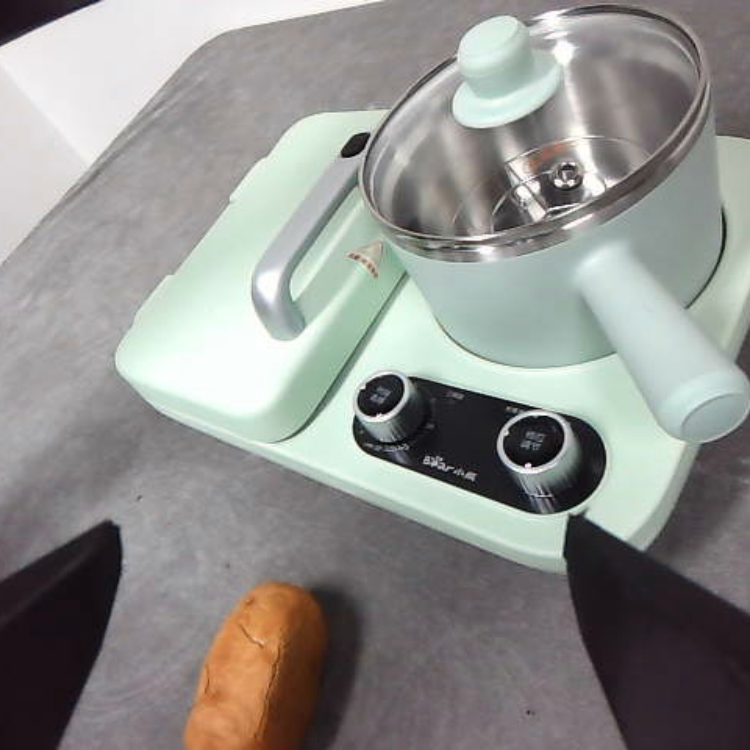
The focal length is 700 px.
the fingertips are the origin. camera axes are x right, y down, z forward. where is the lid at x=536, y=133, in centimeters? (8.4, -13.5, 18.8)
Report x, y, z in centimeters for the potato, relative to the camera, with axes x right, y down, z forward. (-3.8, 14.4, 32.5)
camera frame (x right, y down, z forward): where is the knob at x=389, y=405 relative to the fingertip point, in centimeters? (2.3, -1.3, 22.8)
